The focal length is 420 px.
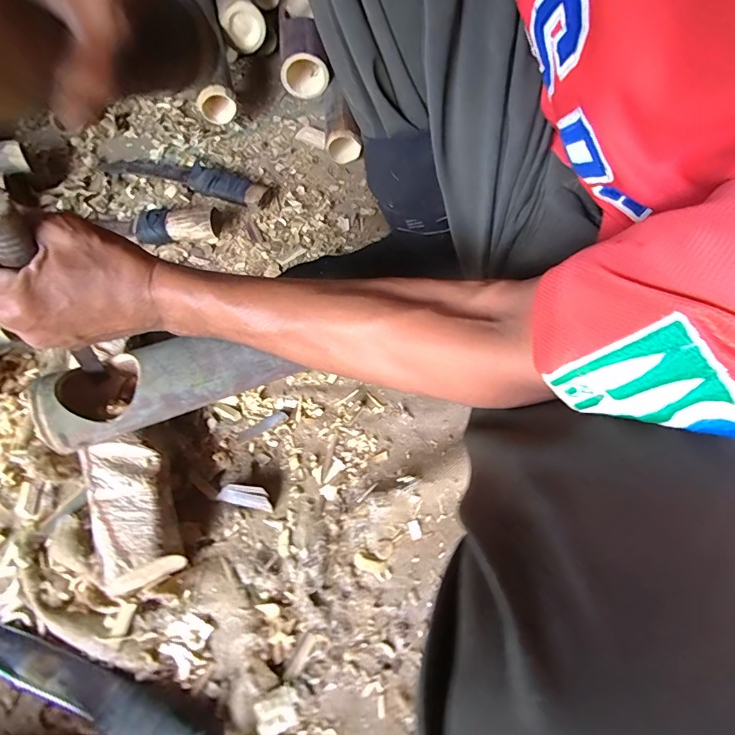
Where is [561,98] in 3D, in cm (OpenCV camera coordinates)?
(8.9, -12.4, 19.5)

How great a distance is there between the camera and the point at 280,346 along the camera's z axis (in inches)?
11.27

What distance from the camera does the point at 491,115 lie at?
274 mm

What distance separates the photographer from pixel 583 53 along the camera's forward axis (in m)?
0.173

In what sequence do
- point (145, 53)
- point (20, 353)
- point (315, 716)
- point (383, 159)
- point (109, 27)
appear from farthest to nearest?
point (20, 353) > point (315, 716) > point (383, 159) > point (145, 53) > point (109, 27)

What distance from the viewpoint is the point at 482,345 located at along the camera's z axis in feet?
0.734

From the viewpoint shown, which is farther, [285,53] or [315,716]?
[285,53]

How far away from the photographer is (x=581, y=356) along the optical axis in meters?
0.176

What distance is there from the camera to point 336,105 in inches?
27.08

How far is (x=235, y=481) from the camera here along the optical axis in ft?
1.500

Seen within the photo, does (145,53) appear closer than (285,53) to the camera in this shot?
Yes

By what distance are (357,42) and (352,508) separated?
1.314ft

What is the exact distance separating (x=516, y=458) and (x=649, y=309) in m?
0.082

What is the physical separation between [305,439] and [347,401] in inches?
2.70

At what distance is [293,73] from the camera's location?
2.306 feet

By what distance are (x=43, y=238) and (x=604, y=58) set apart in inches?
12.43

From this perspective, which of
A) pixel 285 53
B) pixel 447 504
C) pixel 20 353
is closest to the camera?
pixel 447 504

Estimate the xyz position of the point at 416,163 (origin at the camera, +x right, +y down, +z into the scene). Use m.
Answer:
(0.037, -0.156, 0.324)

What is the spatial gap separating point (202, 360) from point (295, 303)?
0.189 metres

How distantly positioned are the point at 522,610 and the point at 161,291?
276 millimetres

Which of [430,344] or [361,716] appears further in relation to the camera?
[361,716]

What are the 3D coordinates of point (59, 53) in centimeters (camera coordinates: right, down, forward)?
(-15.9, -16.2, 21.8)

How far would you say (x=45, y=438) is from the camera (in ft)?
1.247
